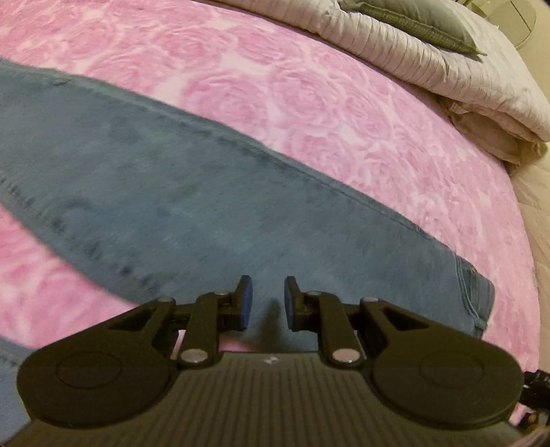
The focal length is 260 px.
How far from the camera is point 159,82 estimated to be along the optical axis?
28.2cm

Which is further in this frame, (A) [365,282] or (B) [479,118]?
(B) [479,118]

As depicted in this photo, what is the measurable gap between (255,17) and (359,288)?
533 millimetres

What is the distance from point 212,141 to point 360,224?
191 millimetres

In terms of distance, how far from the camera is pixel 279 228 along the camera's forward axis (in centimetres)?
25.3

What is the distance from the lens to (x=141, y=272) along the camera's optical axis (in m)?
0.191

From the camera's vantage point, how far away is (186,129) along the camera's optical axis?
26.8 centimetres

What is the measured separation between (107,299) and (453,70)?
77.6 cm

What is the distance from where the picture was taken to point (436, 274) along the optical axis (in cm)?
30.0

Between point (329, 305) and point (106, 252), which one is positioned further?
point (106, 252)

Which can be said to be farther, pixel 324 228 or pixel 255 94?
pixel 255 94

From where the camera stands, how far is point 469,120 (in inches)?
23.30

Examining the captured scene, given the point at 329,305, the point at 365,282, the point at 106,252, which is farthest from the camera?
the point at 365,282

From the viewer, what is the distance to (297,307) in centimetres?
10.5

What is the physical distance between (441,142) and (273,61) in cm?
42.0

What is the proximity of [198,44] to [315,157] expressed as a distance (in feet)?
0.868

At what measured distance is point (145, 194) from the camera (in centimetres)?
22.0

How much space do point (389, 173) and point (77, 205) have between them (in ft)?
1.338

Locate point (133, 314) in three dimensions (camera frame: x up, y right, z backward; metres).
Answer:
(-0.033, -0.051, -0.081)

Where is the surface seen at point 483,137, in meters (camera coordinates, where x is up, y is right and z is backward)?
(0.278, 0.682, -0.623)

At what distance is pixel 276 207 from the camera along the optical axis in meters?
0.265

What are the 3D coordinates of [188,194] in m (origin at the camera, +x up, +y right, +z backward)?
(0.027, -0.081, -0.236)

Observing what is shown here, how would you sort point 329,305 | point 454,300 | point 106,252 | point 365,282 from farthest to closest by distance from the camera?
point 454,300, point 365,282, point 106,252, point 329,305
